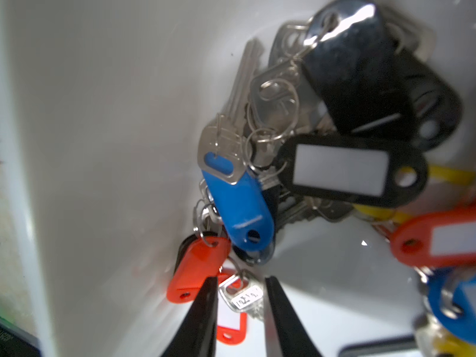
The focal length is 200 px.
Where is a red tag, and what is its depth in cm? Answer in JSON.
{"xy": [197, 269], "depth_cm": 9.9}
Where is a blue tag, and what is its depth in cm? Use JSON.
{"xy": [237, 210], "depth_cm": 8.9}
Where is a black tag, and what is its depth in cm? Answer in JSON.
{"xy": [341, 173], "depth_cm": 7.2}
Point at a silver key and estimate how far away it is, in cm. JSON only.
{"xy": [245, 297], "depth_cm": 10.9}
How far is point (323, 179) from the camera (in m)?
0.07
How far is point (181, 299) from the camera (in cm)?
10.3
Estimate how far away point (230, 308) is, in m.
0.12
